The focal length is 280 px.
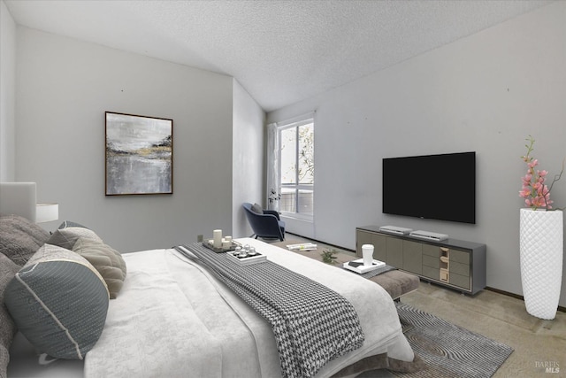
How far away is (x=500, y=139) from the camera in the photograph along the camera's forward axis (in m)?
3.00

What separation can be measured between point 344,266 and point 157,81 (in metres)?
3.55

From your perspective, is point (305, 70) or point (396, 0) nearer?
point (396, 0)

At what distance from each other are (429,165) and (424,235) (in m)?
0.88

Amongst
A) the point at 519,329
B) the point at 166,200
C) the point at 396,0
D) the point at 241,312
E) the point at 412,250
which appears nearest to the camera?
the point at 241,312

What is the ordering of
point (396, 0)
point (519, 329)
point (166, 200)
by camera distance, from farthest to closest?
point (166, 200), point (396, 0), point (519, 329)

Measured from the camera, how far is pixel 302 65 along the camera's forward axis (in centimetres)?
419

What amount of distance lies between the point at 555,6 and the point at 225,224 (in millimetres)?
4515

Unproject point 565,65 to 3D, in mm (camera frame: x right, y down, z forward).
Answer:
(2552, -1118, 2574)

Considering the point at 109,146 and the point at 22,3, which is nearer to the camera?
the point at 22,3

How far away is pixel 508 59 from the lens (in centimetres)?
293

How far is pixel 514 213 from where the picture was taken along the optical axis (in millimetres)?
2896

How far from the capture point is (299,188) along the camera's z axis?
5.94 meters

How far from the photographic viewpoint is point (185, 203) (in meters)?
4.21

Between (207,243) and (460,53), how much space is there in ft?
11.4

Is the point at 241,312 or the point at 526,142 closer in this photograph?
the point at 241,312

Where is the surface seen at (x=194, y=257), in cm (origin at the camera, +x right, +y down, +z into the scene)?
(-66, 50, 210)

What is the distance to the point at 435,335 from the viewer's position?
7.02 ft

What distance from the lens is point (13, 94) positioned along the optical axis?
310cm

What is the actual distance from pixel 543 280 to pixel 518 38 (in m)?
2.32

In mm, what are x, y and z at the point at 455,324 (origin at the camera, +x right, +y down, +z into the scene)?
(1403, 1103, 2324)

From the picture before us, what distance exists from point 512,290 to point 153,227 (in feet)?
14.1

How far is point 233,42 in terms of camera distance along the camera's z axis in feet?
11.9
